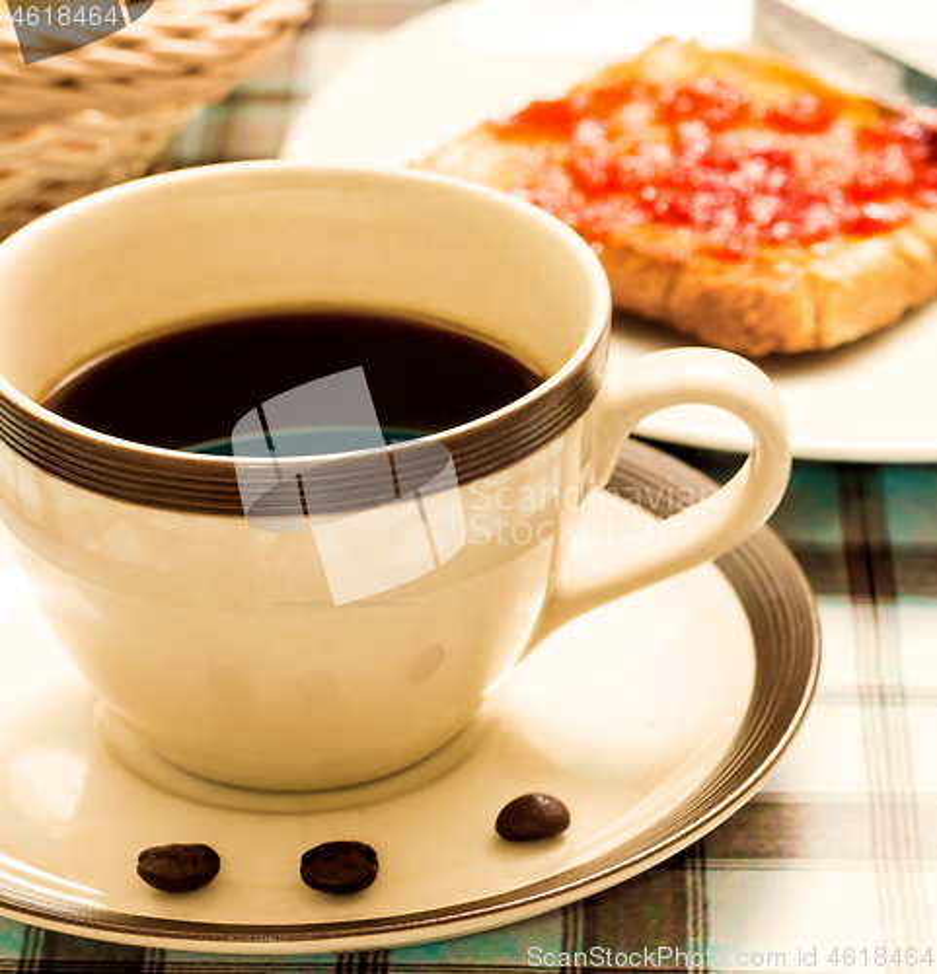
breadth of the cup handle at (708, 513)	2.6 centimeters
the cup handle at (708, 513) actual length	4.8 centimeters
camera depth of the cup handle at (708, 513)	25.4 centimeters
length estimate for the coffee bean at (178, 867)	1.1 centimeters
